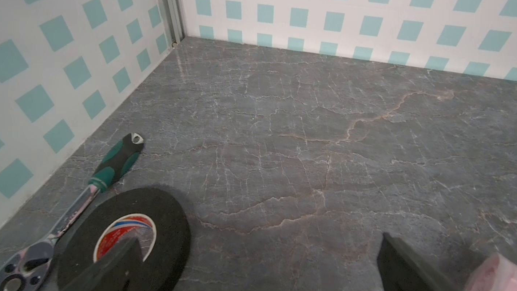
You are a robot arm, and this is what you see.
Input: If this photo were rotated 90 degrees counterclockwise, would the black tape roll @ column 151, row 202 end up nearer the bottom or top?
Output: Bottom.
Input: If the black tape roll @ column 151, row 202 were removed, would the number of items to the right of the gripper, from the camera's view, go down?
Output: No.
